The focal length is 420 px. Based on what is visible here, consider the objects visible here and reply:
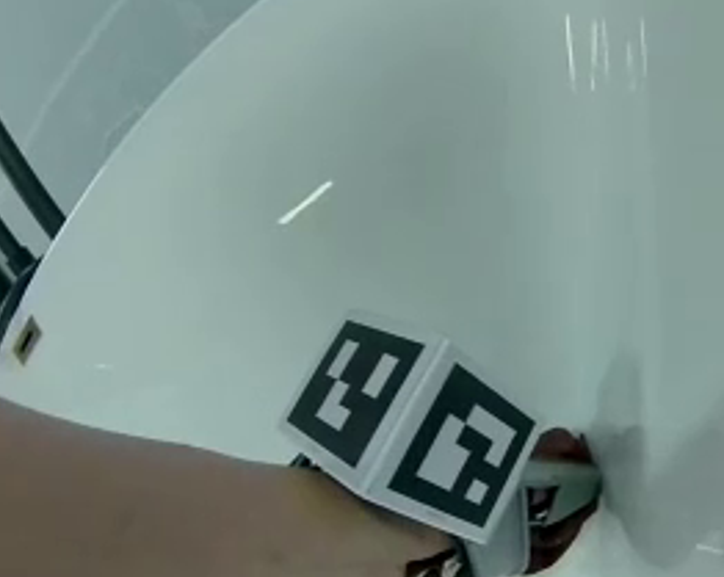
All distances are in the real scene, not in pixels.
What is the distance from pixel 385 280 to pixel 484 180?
95 millimetres

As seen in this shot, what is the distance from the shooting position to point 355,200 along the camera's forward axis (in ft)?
0.94

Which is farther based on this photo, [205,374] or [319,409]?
[205,374]

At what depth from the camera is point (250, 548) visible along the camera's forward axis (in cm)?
13.1

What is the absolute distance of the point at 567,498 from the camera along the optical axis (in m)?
0.22

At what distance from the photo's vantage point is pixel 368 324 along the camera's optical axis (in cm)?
18.8

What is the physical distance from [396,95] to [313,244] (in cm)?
11.2

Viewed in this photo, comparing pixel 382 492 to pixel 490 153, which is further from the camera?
pixel 490 153

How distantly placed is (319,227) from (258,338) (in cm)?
10.9

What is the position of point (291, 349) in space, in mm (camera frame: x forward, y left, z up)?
(347, 57, -47)

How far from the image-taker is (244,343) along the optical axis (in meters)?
0.36

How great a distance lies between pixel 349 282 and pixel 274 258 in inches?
2.31

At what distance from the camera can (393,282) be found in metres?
0.30

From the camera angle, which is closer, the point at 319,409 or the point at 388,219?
the point at 319,409

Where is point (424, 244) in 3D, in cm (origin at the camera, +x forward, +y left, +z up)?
(28.2, -4.0, 3.0)

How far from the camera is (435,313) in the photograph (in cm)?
29.4

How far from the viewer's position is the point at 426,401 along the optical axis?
0.14 meters

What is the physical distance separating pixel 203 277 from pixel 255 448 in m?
0.17

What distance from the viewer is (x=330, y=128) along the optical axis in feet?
0.91

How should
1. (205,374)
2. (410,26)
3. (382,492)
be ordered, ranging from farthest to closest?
1. (205,374)
2. (410,26)
3. (382,492)

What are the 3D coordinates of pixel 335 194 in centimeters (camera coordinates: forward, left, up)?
(29.1, 1.8, 6.1)

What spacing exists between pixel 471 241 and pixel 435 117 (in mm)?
79

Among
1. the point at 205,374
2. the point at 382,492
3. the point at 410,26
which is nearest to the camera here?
the point at 382,492
